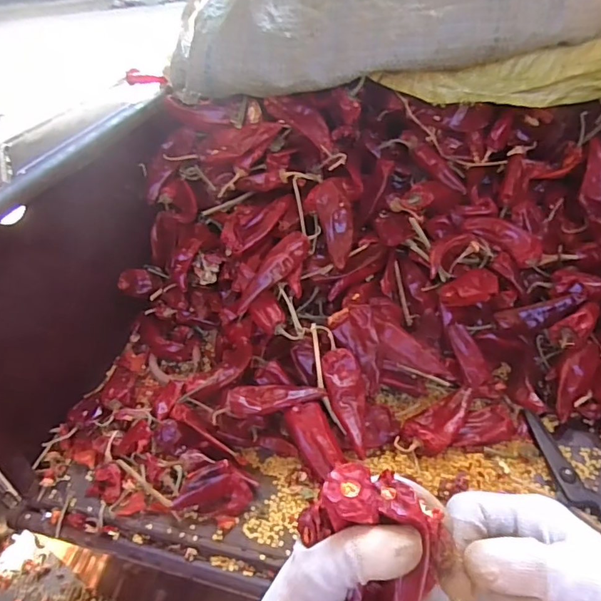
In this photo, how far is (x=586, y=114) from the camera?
478 millimetres

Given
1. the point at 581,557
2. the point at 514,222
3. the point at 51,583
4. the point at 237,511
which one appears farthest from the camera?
the point at 51,583

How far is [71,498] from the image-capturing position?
404mm

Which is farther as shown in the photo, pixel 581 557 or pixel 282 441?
pixel 282 441

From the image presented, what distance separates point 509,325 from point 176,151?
0.388 m

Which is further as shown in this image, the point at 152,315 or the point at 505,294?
the point at 152,315

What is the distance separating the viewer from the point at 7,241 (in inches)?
14.80

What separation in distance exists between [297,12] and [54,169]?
0.261m

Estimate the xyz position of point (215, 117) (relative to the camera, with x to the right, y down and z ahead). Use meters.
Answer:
(-0.091, -0.195, 0.519)

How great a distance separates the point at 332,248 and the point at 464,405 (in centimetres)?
18.3

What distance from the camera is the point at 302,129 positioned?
1.619ft

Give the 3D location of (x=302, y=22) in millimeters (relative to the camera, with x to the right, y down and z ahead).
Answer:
(1, -256, 448)

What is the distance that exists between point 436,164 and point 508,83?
95 mm

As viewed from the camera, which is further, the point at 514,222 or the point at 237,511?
the point at 514,222

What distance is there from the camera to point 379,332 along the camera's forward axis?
441 millimetres

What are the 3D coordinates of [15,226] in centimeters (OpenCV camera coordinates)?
(-22.4, -5.8, 38.0)

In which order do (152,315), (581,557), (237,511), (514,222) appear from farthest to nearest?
(152,315) → (514,222) → (237,511) → (581,557)

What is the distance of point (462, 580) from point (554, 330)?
0.902ft

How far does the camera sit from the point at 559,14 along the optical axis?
1.351ft

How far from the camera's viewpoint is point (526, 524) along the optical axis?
0.245 meters

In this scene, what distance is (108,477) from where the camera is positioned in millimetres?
407

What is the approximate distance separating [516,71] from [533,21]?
4.3 centimetres

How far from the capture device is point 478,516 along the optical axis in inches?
9.63
